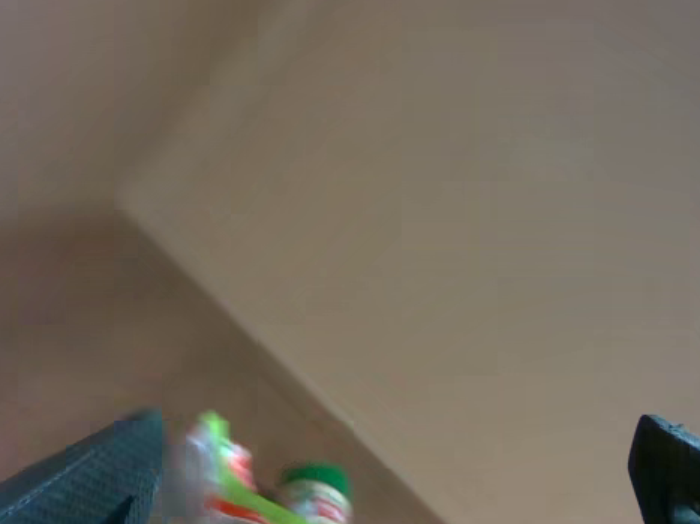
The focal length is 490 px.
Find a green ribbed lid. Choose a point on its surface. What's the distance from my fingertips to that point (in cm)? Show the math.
Where the fingertips would meet: at (396, 435), depth ≈ 9.5 cm
Green ribbed lid: at (323, 473), depth ≈ 44.9 cm
Ahead = object depth − fingertip depth = 44.9 − 9.5 = 35.4 cm
Right of the fingertips ≈ -6.9 cm
Down from the fingertips ≈ 16.6 cm
Distance = √(ahead² + right² + down²) = √(35.4² + (-6.9)² + 16.6²) = 39.7 cm
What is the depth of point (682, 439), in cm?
7.9
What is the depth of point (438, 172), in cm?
55.3
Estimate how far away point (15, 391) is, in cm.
37.7
